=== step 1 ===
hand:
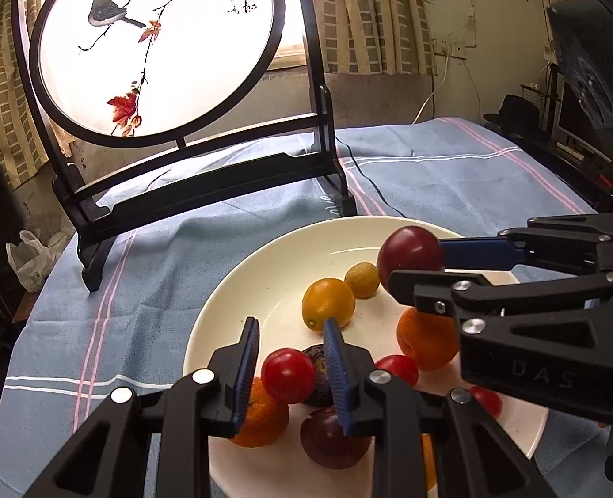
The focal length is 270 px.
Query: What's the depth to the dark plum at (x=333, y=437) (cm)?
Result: 10.7 centimeters
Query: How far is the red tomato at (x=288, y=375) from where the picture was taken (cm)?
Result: 12.4 centimeters
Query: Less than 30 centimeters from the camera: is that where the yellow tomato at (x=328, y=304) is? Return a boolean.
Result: true
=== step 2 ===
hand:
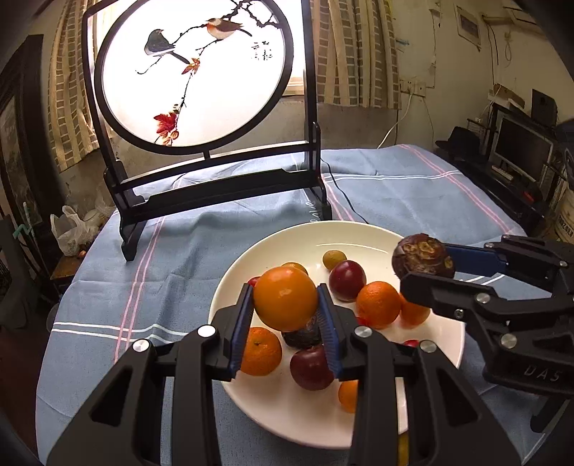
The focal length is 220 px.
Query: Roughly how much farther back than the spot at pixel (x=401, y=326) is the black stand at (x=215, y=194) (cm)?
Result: 16.1 centimeters
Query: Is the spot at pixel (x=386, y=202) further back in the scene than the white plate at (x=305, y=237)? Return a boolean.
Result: true
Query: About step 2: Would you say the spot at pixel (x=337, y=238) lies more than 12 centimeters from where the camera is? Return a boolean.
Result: true
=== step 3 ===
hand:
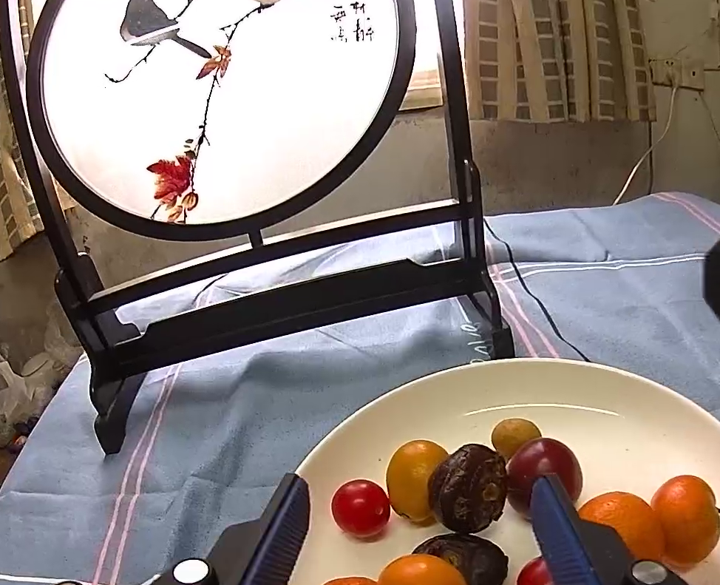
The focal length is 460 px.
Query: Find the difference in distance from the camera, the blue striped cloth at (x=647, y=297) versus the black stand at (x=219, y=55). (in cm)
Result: 7.8 centimeters
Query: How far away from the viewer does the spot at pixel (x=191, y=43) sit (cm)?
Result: 28.1 centimeters
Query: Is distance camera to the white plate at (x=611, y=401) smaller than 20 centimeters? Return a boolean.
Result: false
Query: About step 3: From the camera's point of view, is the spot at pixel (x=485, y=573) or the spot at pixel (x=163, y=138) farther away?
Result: the spot at pixel (x=163, y=138)
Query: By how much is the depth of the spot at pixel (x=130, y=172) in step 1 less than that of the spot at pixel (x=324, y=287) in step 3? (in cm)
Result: 10.9 centimeters
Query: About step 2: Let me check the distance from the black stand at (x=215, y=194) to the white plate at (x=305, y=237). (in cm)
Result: 17.2 centimeters
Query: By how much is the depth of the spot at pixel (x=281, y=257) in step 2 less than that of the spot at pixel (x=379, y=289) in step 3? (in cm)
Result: 11.1 centimeters
